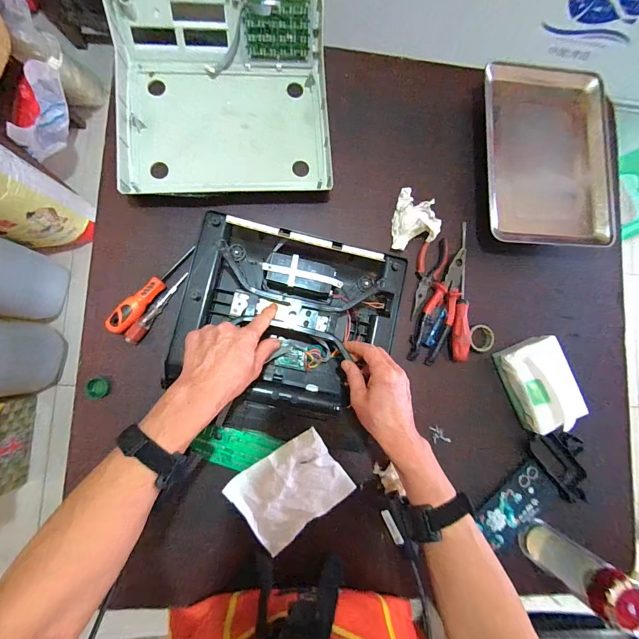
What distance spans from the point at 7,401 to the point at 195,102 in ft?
3.555

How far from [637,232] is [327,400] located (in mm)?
1398

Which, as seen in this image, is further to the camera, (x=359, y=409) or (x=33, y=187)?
(x=33, y=187)

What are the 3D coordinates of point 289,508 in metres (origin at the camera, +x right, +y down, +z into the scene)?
(-0.048, 0.302, 0.534)

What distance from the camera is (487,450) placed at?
595 millimetres

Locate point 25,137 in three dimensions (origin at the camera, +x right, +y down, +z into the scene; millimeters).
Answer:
(-904, -560, 1026)

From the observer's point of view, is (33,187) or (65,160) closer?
(33,187)

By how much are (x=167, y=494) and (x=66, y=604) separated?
267 millimetres

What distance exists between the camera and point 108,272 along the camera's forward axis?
1.820 ft

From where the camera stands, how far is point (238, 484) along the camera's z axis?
1.725ft

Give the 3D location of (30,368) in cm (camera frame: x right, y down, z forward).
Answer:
(-88.5, 14.9, 102.3)

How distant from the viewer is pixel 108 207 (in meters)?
0.543

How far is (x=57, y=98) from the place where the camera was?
1119 mm

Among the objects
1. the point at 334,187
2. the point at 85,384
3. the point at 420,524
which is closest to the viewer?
the point at 420,524

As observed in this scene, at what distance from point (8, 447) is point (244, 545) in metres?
1.024

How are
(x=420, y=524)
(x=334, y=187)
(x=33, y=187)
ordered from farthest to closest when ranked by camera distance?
(x=33, y=187) → (x=334, y=187) → (x=420, y=524)

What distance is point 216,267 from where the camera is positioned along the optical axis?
0.528m

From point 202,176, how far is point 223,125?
0.104 metres

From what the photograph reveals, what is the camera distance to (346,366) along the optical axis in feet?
1.557

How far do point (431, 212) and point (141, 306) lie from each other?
51.0cm

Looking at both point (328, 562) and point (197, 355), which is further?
point (328, 562)

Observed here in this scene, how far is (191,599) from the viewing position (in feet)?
1.652

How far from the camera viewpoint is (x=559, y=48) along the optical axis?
97.6cm
